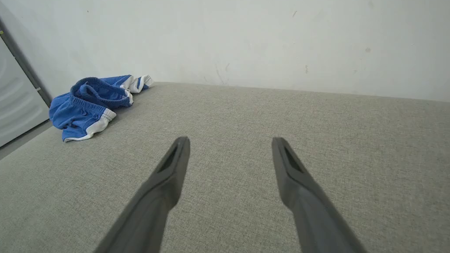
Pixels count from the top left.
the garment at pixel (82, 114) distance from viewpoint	39 centimeters
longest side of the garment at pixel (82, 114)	19 centimeters
